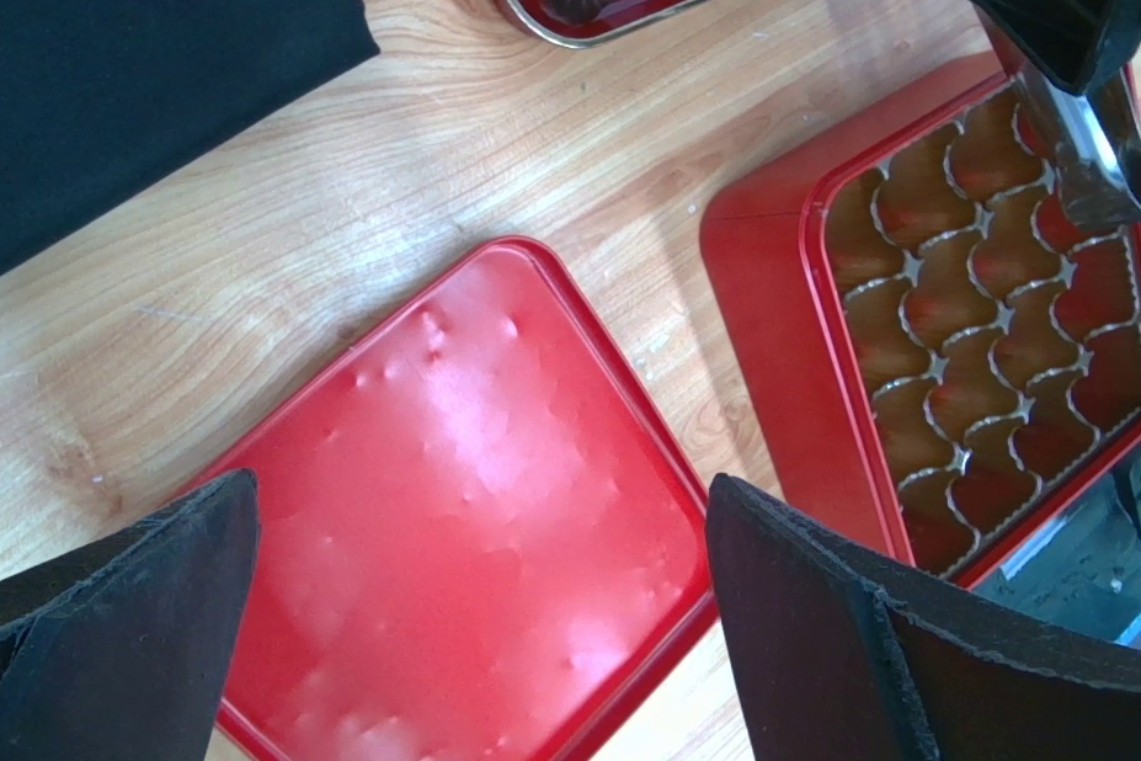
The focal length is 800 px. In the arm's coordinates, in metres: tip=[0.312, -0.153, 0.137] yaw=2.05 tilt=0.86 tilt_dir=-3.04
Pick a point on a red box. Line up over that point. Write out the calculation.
Red box: at (761, 237)
Going straight down, the gripper lands at: (333, 418)
Gap right in the image ≈ 0.149 m
Gap up in the image ≈ 0.063 m
Image right, in the arm's axes = (cos(yaw), sin(yaw)) = (cos(2.05), sin(2.05)) = (-0.461, 0.887)
Image up, in the arm's axes = (-sin(yaw), cos(yaw)) = (-0.887, -0.461)
Move = gap right × image right + gap up × image up = 0.149 × (-0.461, 0.887) + 0.063 × (-0.887, -0.461) = (-0.125, 0.103) m
Goal = tip + move = (0.312, -0.153) + (-0.125, 0.103) = (0.187, -0.050) m
Distance to move = √((-0.125)² + 0.103²) = 0.162 m
Lined up before the move (within 0.02 m)? 0.162 ≥ 0.02, so no
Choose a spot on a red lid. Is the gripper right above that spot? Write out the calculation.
Red lid: at (481, 606)
Going straight down, the gripper lands at: (333, 418)
Gap right in the image ≈ 0.057 m
Gap up in the image ≈ -0.073 m
Image right, in the arm's axes = (cos(yaw), sin(yaw)) = (cos(2.05), sin(2.05)) = (-0.461, 0.887)
Image up, in the arm's axes = (-sin(yaw), cos(yaw)) = (-0.887, -0.461)
Move = gap right × image right + gap up × image up = 0.057 × (-0.461, 0.887) + (-0.073) × (-0.887, -0.461) = (0.038, 0.084) m
Goal = tip + move = (0.312, -0.153) + (0.038, 0.084) = (0.350, -0.069) m
Distance to move = √(0.038² + 0.084²) = 0.092 m
Lined up (within 0.02 m)? 0.092 ≥ 0.02, so no
